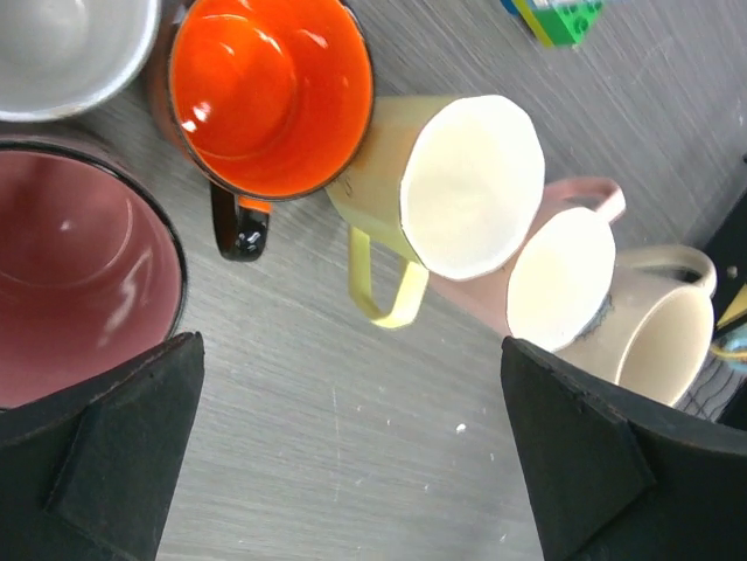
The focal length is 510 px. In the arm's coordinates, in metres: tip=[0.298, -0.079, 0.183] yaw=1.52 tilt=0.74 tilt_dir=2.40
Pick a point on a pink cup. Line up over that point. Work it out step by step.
Pink cup: pixel (27, 274)
Spot straight below the gripper: (244, 263)
Gap right in the picture ≈ -0.089 m
Gap up in the picture ≈ -0.009 m
Picture right, in the arm's axes = (cos(yaw), sin(yaw)) = (cos(1.52), sin(1.52)) = (0.051, 0.999)
Picture up, in the arm's axes = (-sin(yaw), cos(yaw)) = (-0.999, 0.051)
Move = gap right * picture right + gap up * picture up = -0.089 * (0.051, 0.999) + (-0.009) * (-0.999, 0.051) = (0.004, -0.089) m
New position = tip + move = (0.298, -0.079) + (0.004, -0.089) = (0.302, -0.168) m
Length of the move = sqrt(0.004^2 + (-0.089)^2) = 0.089 m
Lined up to begin with (within 0.02 m)? 0.089 >= 0.02, so no
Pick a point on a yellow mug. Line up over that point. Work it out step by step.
Yellow mug: pixel (437, 192)
Spot straight below the gripper: (244, 263)
Gap right in the picture ≈ 0.074 m
Gap up in the picture ≈ 0.032 m
Picture right, in the arm's axes = (cos(yaw), sin(yaw)) = (cos(1.52), sin(1.52)) = (0.051, 0.999)
Picture up, in the arm's axes = (-sin(yaw), cos(yaw)) = (-0.999, 0.051)
Move = gap right * picture right + gap up * picture up = 0.074 * (0.051, 0.999) + 0.032 * (-0.999, 0.051) = (-0.028, 0.076) m
New position = tip + move = (0.298, -0.079) + (-0.028, 0.076) = (0.270, -0.003) m
Length of the move = sqrt((-0.028)^2 + 0.076^2) = 0.081 m
Lined up to begin with (within 0.02 m)? 0.081 >= 0.02, so no
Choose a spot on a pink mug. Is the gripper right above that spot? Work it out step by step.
Pink mug: pixel (536, 300)
Spot straight below the gripper: (244, 263)
Gap right in the picture ≈ 0.151 m
Gap up in the picture ≈ -0.034 m
Picture right, in the arm's axes = (cos(yaw), sin(yaw)) = (cos(1.52), sin(1.52)) = (0.051, 0.999)
Picture up, in the arm's axes = (-sin(yaw), cos(yaw)) = (-0.999, 0.051)
Move = gap right * picture right + gap up * picture up = 0.151 * (0.051, 0.999) + (-0.034) * (-0.999, 0.051) = (0.042, 0.149) m
New position = tip + move = (0.298, -0.079) + (0.042, 0.149) = (0.340, 0.070) m
Length of the move = sqrt(0.042^2 + 0.149^2) = 0.155 m
Lined up (within 0.02 m)? 0.155 >= 0.02, so no
